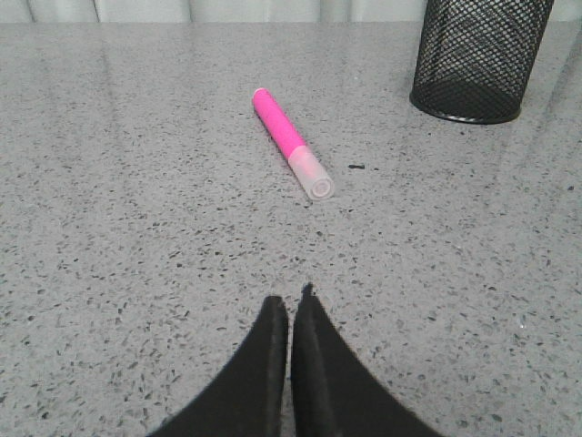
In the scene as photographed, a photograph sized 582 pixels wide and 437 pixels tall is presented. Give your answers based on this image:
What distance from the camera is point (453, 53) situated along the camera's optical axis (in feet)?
1.064

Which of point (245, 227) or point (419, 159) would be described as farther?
point (419, 159)

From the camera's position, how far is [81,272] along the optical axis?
19.6cm

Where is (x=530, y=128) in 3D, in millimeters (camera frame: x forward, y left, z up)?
(316, -167, 50)

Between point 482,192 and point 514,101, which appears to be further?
point 514,101

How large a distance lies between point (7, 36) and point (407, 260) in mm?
519

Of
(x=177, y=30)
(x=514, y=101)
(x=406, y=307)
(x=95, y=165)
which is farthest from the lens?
(x=177, y=30)

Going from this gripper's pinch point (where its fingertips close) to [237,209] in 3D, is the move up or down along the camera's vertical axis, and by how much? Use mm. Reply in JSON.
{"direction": "up", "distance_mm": 28}

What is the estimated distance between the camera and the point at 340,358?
0.273 feet

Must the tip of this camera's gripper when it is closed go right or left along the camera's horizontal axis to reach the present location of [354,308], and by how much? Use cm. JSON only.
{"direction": "right", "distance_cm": 2.5}

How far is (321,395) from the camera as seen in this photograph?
71 millimetres

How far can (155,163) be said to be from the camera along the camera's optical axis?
274mm

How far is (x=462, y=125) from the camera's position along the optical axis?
12.64 inches

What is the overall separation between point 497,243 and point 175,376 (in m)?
0.154

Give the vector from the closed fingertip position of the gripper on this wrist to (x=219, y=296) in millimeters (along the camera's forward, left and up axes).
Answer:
(68, 29, -6)

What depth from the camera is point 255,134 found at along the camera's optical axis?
310 millimetres

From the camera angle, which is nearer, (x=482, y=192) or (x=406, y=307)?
(x=406, y=307)

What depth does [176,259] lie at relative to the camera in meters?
0.203

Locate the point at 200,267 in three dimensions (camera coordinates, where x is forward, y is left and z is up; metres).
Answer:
(0.199, 0.040, -0.030)

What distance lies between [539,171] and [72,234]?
0.259 m

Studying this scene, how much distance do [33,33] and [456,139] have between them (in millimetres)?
480

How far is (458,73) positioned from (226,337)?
0.260 metres

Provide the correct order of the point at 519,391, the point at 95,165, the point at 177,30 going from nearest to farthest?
1. the point at 519,391
2. the point at 95,165
3. the point at 177,30

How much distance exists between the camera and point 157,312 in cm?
17.7

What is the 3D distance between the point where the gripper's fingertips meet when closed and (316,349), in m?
0.031

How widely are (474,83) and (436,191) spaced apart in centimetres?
12.2

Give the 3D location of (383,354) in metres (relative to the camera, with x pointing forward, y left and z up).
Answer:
(0.162, -0.033, -0.055)
